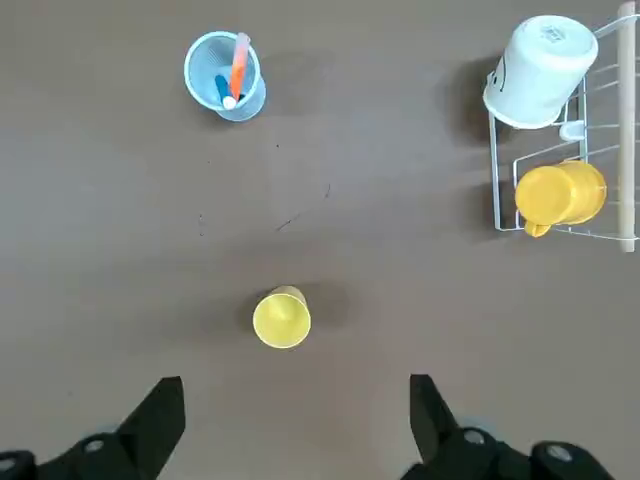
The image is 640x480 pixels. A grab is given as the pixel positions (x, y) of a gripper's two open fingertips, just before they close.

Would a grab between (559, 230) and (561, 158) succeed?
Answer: Yes

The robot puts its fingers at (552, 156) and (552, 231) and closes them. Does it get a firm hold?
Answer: Yes

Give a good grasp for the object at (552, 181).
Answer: [[564, 155], [564, 232]]

